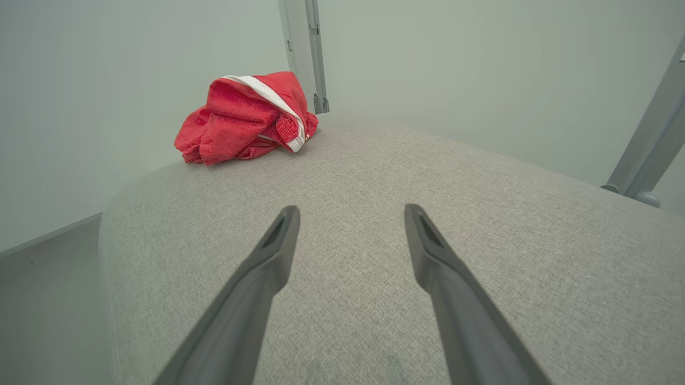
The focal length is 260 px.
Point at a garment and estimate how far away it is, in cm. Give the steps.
Pixel: (253, 118)
Opposite edges: (238, 76), (249, 158)
Apparent size = √((249 − 238)² + (158 − 76)²) = 83 px
Actual size ≈ 11.6 cm
Distance = focal length × actual size / apparent size = 260 × 11.6 / 83 = 36.3 cm
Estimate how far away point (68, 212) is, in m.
0.77
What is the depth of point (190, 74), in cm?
83.1
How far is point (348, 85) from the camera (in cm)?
99.3
